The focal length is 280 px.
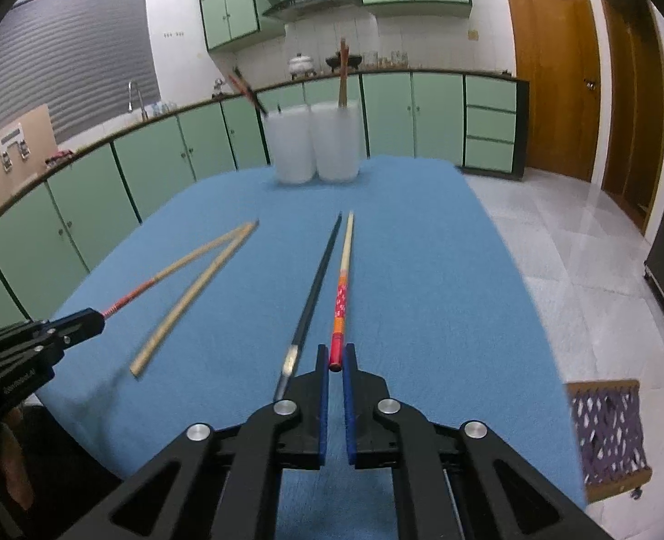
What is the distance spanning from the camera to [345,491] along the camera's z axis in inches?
4.21

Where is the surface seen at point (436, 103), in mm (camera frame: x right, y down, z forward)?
(726, -1182, 1629)

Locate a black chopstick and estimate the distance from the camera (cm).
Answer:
(316, 284), 23.5 cm

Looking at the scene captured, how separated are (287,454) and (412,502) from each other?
36 mm

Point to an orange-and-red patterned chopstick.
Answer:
(339, 303)

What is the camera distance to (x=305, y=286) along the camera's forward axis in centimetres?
23.9

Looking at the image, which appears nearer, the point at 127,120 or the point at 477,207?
the point at 477,207

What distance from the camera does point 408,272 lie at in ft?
0.775

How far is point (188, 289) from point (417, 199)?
29.9 centimetres

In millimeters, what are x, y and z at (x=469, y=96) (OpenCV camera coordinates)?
(935, -1207, 1494)

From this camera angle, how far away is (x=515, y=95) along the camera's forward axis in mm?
1332

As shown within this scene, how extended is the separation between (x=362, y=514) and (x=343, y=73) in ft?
1.484

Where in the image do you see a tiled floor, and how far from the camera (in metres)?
(563,243), 1.051 metres

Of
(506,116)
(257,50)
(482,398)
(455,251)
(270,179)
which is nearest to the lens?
(482,398)

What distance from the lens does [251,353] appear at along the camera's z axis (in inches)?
7.38

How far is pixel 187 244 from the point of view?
34.1cm

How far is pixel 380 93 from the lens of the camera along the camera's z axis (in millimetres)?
1739

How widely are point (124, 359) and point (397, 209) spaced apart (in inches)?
13.37

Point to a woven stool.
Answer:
(603, 430)

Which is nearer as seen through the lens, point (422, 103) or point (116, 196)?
point (116, 196)

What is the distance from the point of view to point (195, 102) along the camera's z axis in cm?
204.9
